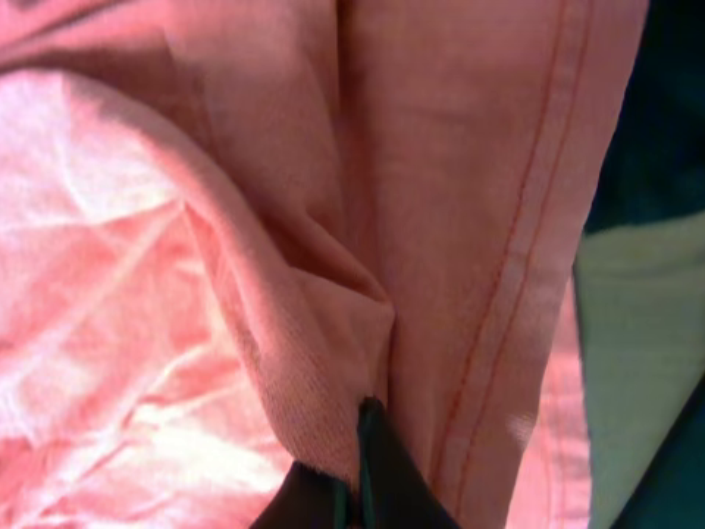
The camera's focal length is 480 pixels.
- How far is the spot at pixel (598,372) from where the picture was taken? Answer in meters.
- I'd say 0.199m.
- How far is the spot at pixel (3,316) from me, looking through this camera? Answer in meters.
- 0.242m from the camera.
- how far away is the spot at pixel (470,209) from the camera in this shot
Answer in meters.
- I'd estimate 0.165m.
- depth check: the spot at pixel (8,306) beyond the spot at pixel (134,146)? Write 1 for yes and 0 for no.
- 1
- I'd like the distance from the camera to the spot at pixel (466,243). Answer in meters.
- The spot at pixel (466,243) sits about 0.166m away.
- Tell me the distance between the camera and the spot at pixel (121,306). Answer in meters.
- About 0.225m from the camera.
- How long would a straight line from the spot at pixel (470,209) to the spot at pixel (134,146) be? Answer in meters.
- Around 0.127m.
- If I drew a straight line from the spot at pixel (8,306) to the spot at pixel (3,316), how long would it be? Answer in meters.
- It's about 0.007m.
